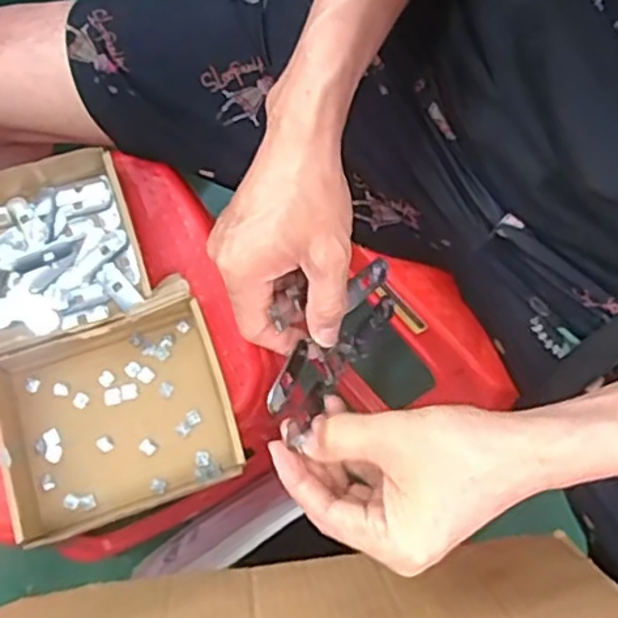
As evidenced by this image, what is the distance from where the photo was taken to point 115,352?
0.615m

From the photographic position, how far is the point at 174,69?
0.548 m

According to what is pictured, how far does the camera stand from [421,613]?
1.568 ft

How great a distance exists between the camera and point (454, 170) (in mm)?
510

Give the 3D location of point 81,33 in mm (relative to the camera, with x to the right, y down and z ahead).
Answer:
(-176, -213, 551)

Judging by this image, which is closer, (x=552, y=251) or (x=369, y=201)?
(x=552, y=251)

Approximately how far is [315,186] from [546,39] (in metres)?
0.153

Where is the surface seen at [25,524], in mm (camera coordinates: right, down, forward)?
(-197, 146, 542)

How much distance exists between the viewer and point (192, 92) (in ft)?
1.833

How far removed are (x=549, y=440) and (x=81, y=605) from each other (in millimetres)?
314

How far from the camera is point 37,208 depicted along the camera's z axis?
2.036 feet

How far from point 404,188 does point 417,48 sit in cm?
10.0

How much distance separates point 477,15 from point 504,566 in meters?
0.354

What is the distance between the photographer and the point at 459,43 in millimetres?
473

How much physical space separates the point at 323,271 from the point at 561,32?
7.38 inches

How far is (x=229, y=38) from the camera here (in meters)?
0.539

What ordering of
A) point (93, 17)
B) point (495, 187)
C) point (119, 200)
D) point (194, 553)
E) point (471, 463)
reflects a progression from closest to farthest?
point (471, 463), point (495, 187), point (93, 17), point (119, 200), point (194, 553)

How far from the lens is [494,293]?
0.544 m

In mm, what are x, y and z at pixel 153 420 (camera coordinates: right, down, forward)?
(-123, 84, 606)

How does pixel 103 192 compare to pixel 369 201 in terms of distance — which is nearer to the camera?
pixel 369 201

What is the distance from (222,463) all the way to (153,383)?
82 mm

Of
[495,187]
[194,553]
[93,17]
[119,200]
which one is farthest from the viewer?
[194,553]

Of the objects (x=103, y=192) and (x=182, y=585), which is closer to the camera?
(x=182, y=585)
